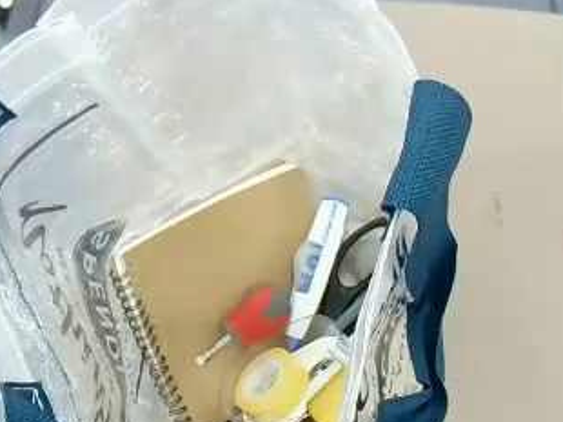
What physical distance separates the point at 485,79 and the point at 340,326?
22.4 cm

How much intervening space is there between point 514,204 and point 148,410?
30.6cm

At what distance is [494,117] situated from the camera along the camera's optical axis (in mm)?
488

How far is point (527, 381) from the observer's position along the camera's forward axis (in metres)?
0.432

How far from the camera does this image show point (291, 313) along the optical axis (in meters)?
0.462

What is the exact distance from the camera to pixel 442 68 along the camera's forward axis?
0.504m

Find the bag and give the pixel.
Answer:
[178,217]

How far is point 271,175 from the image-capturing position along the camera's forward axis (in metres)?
0.449

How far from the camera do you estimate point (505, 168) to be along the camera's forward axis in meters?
0.476

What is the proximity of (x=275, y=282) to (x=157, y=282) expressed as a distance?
0.085 meters

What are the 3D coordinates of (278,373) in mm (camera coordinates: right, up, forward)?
(-1, -113, 450)

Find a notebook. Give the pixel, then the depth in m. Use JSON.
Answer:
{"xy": [213, 308], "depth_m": 0.462}

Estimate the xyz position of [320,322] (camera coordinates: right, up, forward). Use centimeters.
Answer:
(2.8, -7.8, 45.7)

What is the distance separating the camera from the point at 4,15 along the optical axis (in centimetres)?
159.4

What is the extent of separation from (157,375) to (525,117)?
33.9 cm

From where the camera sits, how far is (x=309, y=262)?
466mm
